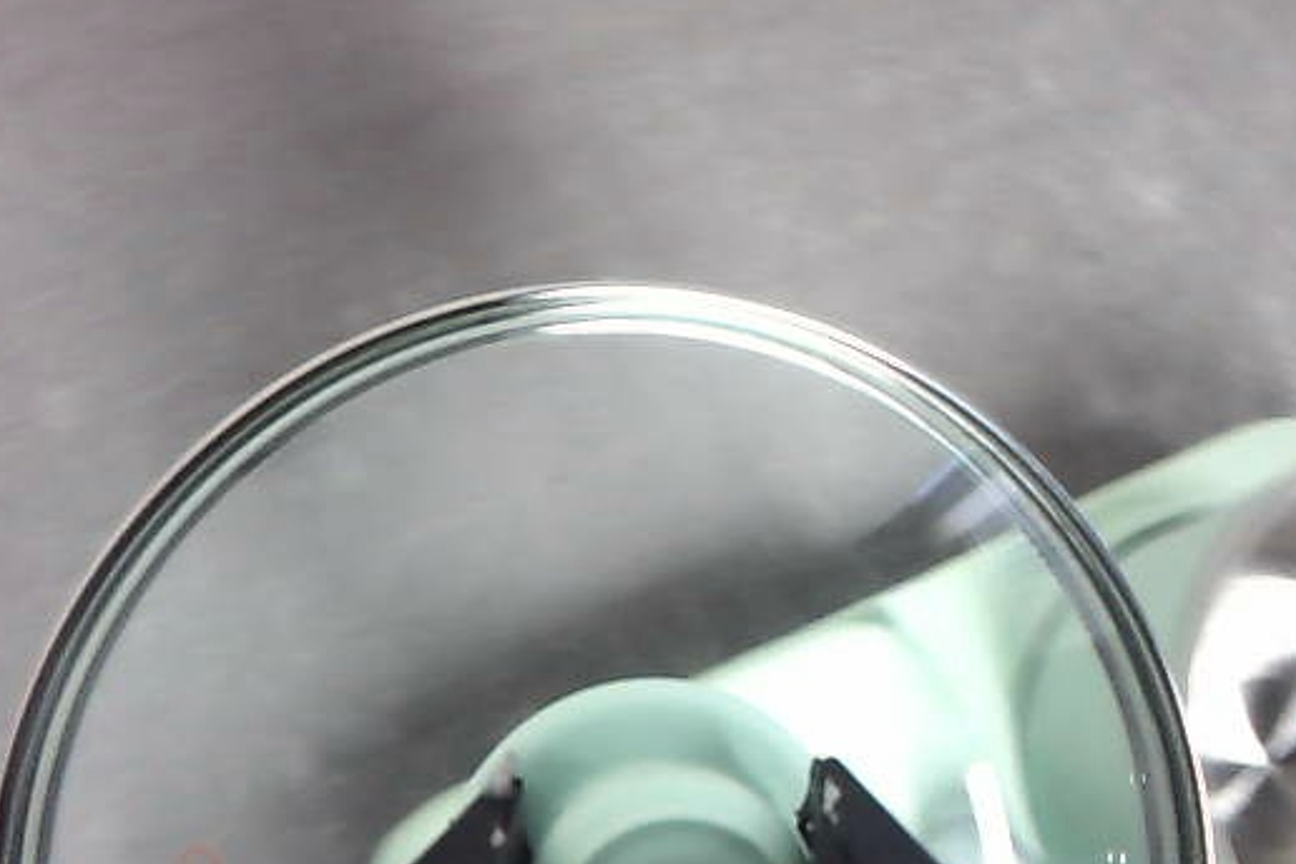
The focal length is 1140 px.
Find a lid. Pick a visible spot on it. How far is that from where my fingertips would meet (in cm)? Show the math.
Where the fingertips would meet: pixel (676, 807), depth ≈ 12.3 cm
Lid: pixel (533, 496), depth ≈ 39.7 cm
Forward = object depth - fingertip depth = 39.7 - 12.3 = 27.4 cm
Right of the fingertips ≈ -4.8 cm
Down from the fingertips ≈ -4.3 cm
Distance = √(forward² + right² + down²) = √(27.4² + (-4.8)² + (-4.3)²) = 28.1 cm
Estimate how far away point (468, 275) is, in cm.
41.2
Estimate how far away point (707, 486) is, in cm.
40.6
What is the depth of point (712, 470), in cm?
40.7
